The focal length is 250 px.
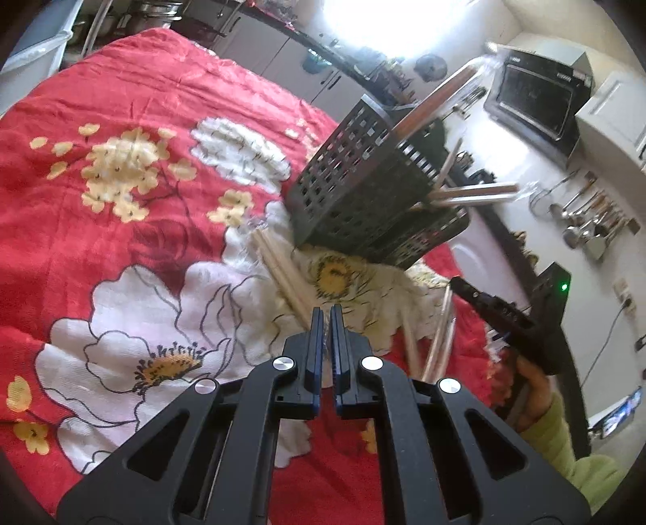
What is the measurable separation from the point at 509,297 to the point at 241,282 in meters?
0.659

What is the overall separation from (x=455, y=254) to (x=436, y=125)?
0.594 m

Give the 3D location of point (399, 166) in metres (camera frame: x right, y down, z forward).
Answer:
(0.055, -0.064, 0.163)

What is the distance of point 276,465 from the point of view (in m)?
0.091

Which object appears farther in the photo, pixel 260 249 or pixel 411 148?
pixel 411 148

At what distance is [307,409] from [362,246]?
19.2cm

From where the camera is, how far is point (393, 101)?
1665 mm

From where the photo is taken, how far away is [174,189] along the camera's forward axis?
151mm

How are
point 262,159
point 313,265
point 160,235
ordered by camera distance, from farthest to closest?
point 262,159, point 313,265, point 160,235

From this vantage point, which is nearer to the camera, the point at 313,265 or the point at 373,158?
the point at 373,158

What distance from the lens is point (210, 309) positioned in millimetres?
122

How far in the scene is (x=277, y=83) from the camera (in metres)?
1.380

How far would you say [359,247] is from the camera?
244 millimetres

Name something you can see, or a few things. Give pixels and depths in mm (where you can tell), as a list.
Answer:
- dark slotted utensil basket (363,194): 181 mm
- wrapped chopstick pack (279,267): 173 mm
- green sleeve (565,436)

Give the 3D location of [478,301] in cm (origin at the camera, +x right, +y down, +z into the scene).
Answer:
(18.3, 5.3, 24.9)

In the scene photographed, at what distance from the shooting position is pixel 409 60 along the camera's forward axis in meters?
1.617

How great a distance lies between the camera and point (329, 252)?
0.217 metres

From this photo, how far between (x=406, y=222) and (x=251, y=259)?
0.493ft
